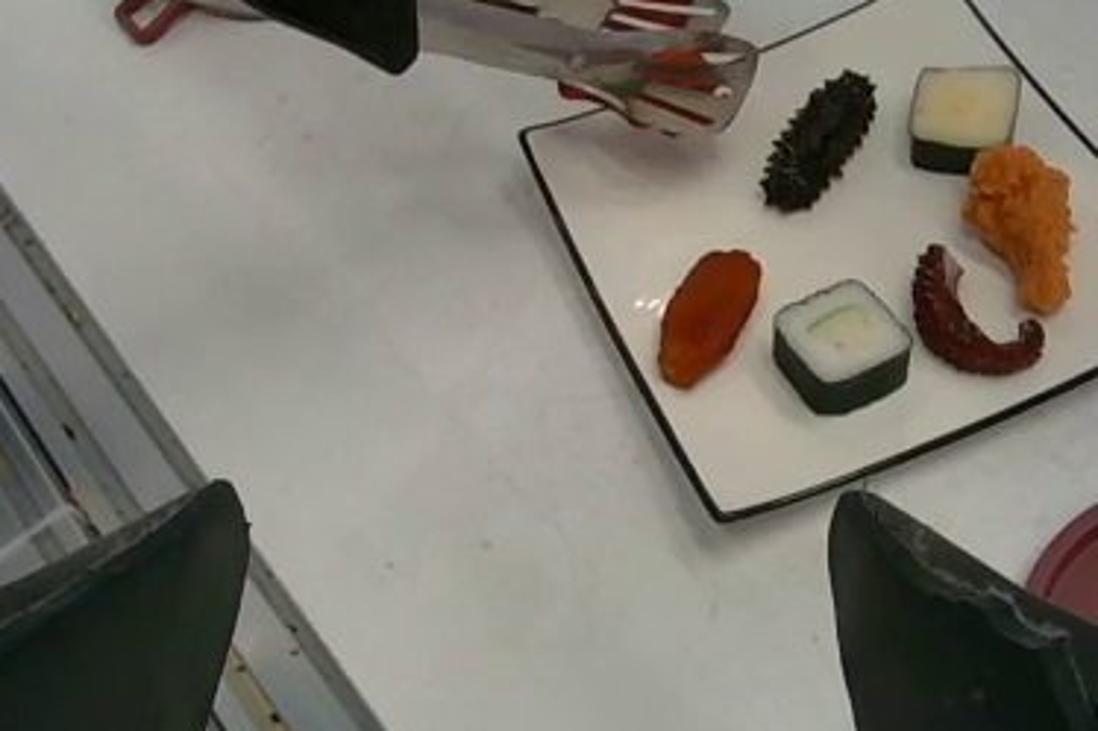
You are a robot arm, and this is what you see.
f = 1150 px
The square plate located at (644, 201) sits 49.8 centimetres from the camera.
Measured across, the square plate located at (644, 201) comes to 21.6 centimetres.
